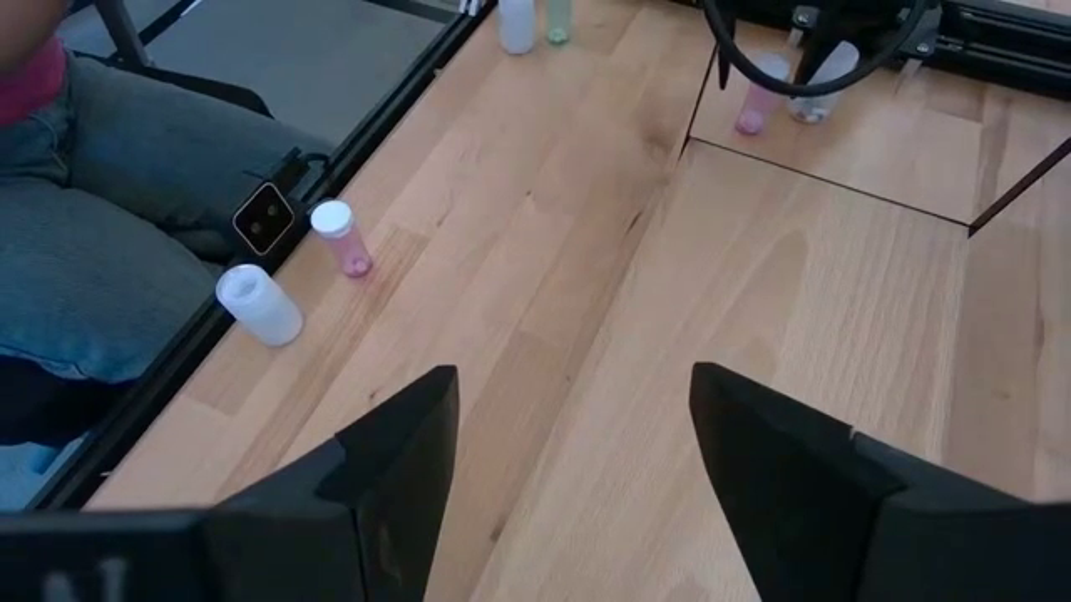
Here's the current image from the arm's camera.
required jaw opening for the small bottle @ column 251, row 293:
1.3 inches
the small bottle @ column 251, row 293 size along longest axis:
2.6 inches
d(the round whitish cap @ column 332, row 214, the small bottle @ column 251, row 293):
2.8 inches
the small bottle @ column 251, row 293 z-depth:
13.1 inches
camera depth of the round whitish cap @ column 332, row 214:
14.1 inches
